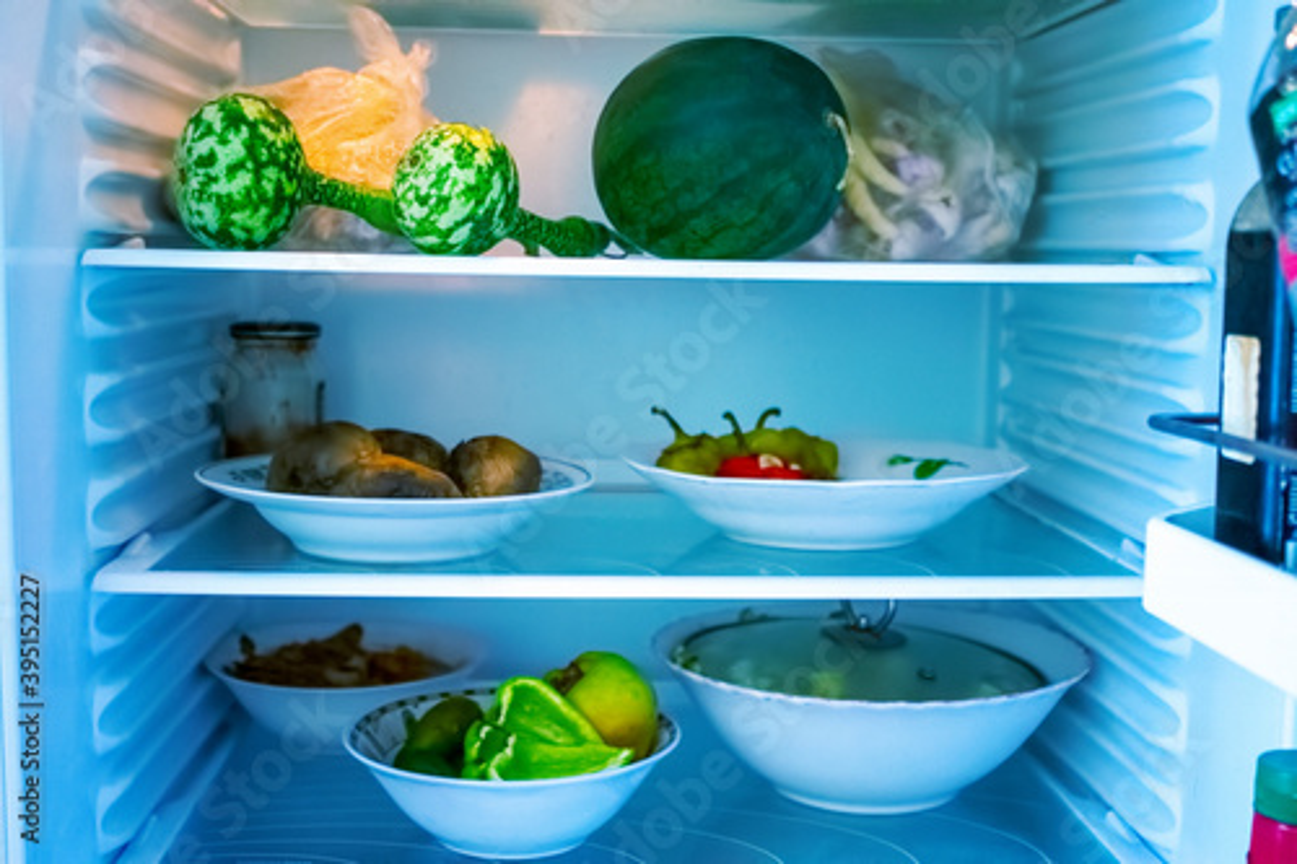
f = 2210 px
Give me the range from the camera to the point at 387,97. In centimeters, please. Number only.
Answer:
119.4
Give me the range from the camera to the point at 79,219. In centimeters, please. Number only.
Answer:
106.7
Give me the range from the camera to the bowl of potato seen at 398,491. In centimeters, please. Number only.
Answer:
114.9
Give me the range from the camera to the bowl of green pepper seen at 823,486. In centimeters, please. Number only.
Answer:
114.2
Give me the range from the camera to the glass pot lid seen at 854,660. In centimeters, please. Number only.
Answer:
124.5
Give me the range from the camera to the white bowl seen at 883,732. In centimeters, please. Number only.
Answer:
115.6
